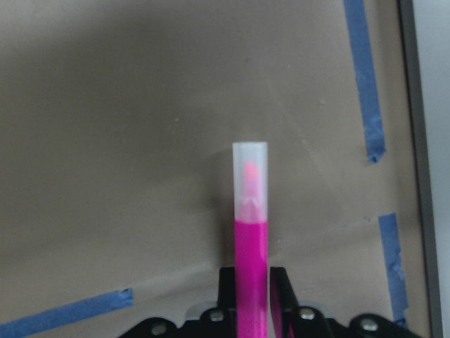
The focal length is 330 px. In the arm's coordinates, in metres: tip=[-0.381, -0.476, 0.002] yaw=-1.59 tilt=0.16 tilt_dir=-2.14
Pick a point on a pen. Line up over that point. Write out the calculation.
Pen: at (250, 247)
Where the gripper would land: (252, 287)
Offset right in the picture: about -0.002 m
Offset up in the picture: about 0.025 m
Picture right, in the arm's axes = (cos(yaw), sin(yaw)) = (cos(-1.59), sin(-1.59)) = (-0.019, -1.000)
Picture up, in the arm's axes = (-sin(yaw), cos(yaw)) = (1.000, -0.019)
Move = offset right * picture right + offset up * picture up = -0.002 * (-0.019, -1.000) + 0.025 * (1.000, -0.019) = (0.025, 0.002) m
Goal = tip + move = (-0.381, -0.476) + (0.025, 0.002) = (-0.356, -0.474) m
Distance to move = sqrt(0.025^2 + 0.002^2) = 0.025 m
Lined up already (within 0.02 m)? 0.025 >= 0.02, so no
